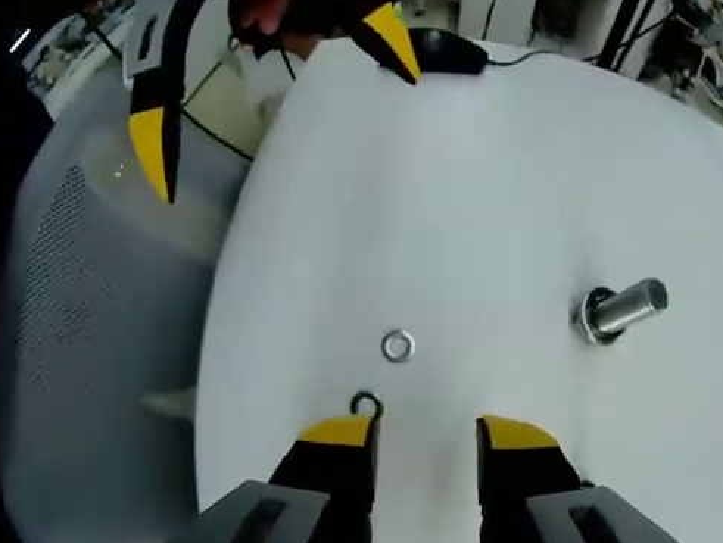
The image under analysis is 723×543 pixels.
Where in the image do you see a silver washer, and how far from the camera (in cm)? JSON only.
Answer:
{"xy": [396, 346], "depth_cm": 17.6}

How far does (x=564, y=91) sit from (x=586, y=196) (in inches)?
5.58

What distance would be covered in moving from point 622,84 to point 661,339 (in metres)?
0.319

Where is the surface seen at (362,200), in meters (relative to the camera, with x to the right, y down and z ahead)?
(0.000, -0.049, 0.216)

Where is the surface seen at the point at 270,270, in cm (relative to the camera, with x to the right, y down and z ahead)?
(-6.3, -0.1, 20.9)

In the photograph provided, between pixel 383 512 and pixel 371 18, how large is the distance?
0.887 ft

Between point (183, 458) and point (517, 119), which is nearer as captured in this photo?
point (183, 458)

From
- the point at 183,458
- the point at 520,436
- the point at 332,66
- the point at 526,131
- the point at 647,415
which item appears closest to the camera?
the point at 520,436

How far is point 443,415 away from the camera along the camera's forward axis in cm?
15.7

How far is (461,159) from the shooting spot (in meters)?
0.216

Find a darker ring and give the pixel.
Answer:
[367, 403]

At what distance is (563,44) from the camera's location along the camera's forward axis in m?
1.253

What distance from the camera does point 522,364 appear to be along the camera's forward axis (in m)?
0.159

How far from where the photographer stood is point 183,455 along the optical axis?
0.588 ft

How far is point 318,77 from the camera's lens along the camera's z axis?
285 millimetres

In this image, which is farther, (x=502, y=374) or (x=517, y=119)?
(x=517, y=119)

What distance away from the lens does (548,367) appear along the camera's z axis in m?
0.155

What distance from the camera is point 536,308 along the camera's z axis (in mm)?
169

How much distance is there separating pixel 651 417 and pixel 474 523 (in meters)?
0.140

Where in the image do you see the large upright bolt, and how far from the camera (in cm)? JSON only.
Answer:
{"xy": [622, 309], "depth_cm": 11.6}
